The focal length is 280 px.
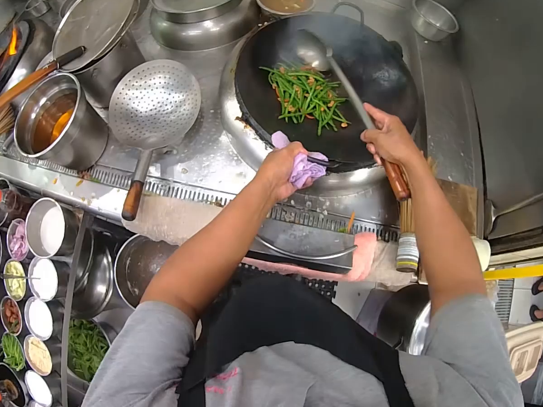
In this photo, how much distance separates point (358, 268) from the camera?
0.589 m

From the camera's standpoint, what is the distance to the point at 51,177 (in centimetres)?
60.4

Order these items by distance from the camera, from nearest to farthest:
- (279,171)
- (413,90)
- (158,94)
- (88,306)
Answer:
1. (279,171)
2. (413,90)
3. (158,94)
4. (88,306)

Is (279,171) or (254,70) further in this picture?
(254,70)

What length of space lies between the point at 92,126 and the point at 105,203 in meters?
0.207

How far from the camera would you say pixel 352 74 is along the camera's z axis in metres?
0.696

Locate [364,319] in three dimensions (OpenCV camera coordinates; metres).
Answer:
(0.434, 0.545, 1.175)

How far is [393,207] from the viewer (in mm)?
697

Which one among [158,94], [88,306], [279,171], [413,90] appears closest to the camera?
[279,171]

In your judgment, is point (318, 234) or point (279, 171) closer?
point (279, 171)

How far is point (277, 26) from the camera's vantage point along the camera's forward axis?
62.2 cm

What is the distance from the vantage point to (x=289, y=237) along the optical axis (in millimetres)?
600

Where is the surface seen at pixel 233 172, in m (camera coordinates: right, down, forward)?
(-0.095, -0.079, 0.693)

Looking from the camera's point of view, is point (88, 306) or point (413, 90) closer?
point (413, 90)

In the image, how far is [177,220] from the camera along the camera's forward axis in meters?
0.604

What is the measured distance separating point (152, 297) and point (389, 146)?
1.417 ft

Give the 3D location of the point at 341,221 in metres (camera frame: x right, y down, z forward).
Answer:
(0.174, 0.045, 0.677)

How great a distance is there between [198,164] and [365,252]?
45.8 cm

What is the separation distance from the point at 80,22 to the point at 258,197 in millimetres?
730

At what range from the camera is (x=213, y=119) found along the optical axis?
0.714 m

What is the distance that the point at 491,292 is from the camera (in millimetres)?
1202

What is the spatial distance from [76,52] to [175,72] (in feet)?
0.978

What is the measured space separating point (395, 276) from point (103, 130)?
85.3 centimetres
